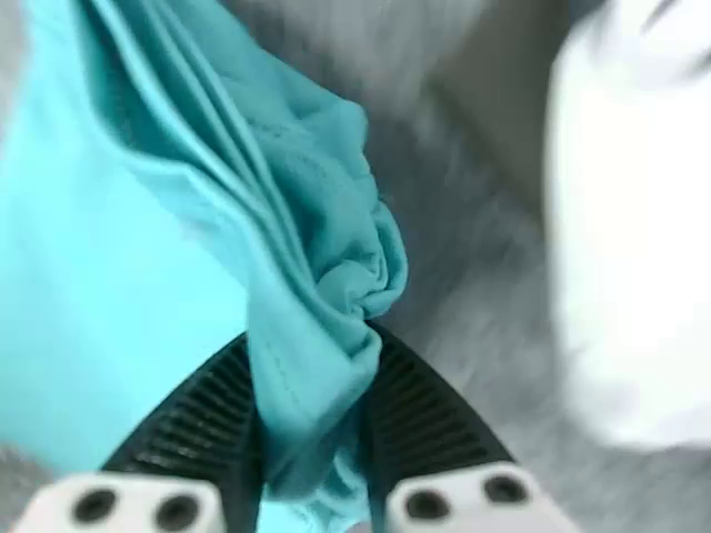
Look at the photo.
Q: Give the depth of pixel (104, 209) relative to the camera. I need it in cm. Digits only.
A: 15.5
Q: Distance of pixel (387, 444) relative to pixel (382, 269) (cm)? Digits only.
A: 5.1
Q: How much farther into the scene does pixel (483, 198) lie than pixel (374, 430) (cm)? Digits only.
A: 5.5
